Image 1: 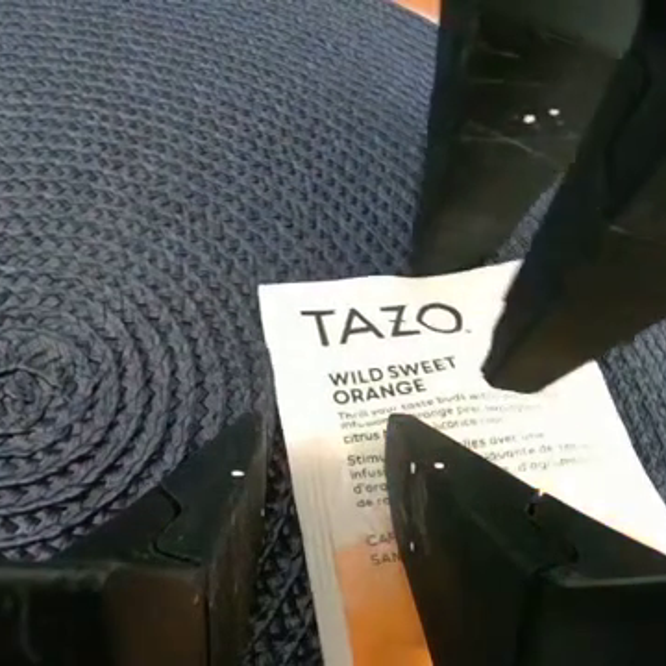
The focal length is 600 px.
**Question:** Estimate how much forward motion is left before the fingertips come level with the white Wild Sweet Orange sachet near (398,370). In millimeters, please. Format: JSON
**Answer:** {"value_mm": 16}

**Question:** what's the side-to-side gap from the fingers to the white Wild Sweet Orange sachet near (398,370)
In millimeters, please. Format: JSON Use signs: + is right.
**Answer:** {"right_mm": 19}

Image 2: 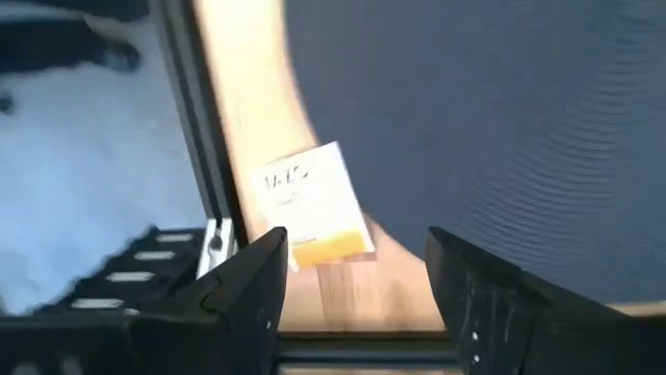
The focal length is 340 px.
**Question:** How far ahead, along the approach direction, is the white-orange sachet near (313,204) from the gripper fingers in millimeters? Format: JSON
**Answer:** {"value_mm": 125}

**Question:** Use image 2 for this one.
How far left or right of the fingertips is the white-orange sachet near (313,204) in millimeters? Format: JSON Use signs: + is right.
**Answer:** {"right_mm": -25}

